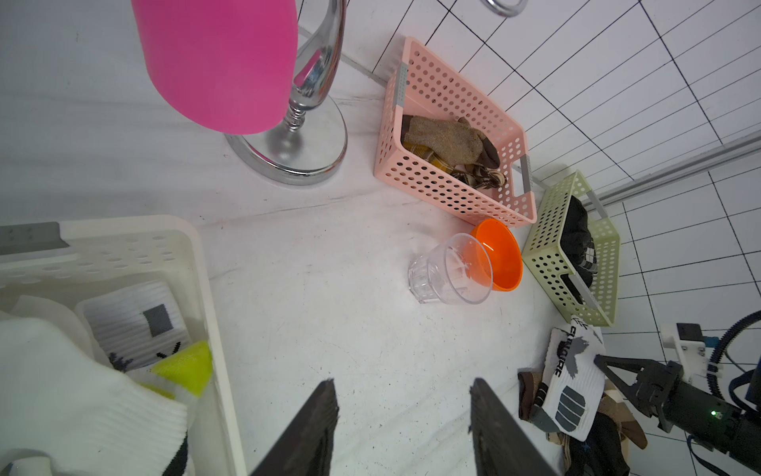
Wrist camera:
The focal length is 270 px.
Which way, left or right, should the robot turn its wrist to bring the white basket at pixel (120, 252) to the middle of the picture?
Answer:
Left.
If the wrist camera were remounted upside down, on which side of the gripper would the white sock at pixel (133, 318) show up in its photos, right or left?
Answer:
Right.
Panning which way, left or right, would carry the white sock at pixel (133, 318) out of view before it ever reaches the centre?
Answer:
Right.
